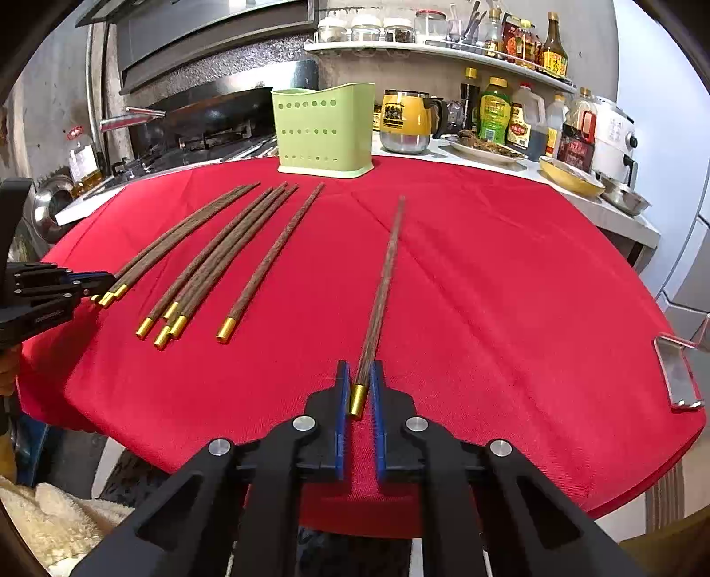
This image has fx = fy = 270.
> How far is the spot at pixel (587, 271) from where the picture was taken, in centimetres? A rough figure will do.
roughly 20 centimetres
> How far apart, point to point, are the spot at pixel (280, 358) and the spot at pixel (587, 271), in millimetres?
roughly 288 millimetres
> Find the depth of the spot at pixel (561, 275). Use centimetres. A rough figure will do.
roughly 20 centimetres
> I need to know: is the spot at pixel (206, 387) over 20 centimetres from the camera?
nope
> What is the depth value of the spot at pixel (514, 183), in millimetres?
roughly 372 millimetres
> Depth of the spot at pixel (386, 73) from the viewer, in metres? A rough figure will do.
roughly 0.61 metres
